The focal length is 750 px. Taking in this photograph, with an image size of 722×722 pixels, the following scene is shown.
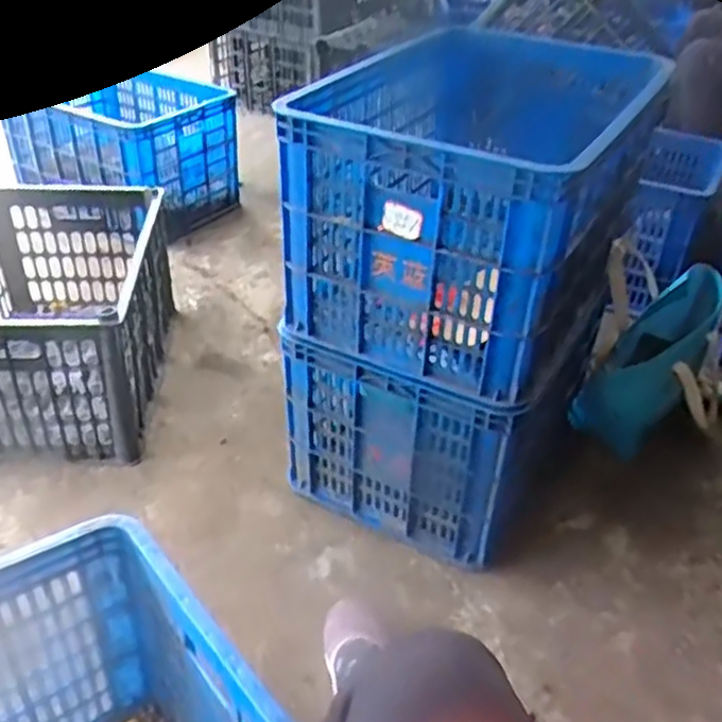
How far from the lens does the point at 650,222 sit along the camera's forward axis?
1.531 m

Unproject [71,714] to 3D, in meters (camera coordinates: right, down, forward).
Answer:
(-0.330, 0.403, 0.857)

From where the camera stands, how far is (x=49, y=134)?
69.95 inches

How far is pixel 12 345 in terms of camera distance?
1.117 meters

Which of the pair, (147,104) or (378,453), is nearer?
(378,453)

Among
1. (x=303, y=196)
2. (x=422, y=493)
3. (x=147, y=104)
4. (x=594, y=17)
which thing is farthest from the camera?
(x=147, y=104)

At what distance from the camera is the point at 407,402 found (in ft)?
3.281

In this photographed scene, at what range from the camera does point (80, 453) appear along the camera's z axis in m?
1.219

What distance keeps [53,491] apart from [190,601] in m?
0.616

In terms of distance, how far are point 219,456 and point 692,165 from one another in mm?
1177

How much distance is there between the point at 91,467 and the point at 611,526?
2.722 feet

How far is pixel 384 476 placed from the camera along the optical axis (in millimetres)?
1124

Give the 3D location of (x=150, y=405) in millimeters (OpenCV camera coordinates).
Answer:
(-388, 81, 1383)

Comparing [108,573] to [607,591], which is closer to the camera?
[108,573]

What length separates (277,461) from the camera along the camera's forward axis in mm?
1280

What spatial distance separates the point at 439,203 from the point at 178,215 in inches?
45.94

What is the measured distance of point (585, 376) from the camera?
136.2cm

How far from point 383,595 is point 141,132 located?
1.214 metres

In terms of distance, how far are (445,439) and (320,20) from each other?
148.7 cm

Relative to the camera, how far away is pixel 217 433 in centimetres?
133.7

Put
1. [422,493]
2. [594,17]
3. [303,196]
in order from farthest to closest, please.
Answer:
1. [594,17]
2. [422,493]
3. [303,196]

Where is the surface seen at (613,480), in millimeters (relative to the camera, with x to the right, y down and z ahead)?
(392, 185, 1165)

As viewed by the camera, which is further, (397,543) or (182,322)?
(182,322)
